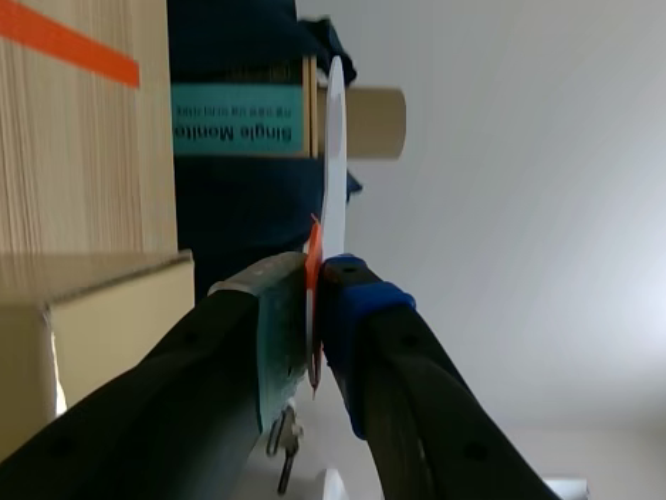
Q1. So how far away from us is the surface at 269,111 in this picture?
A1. 543 millimeters

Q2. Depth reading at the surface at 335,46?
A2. 613 millimeters

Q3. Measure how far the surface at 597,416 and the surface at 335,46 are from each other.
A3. 2034 millimeters

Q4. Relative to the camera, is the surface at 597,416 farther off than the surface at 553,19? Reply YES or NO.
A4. YES

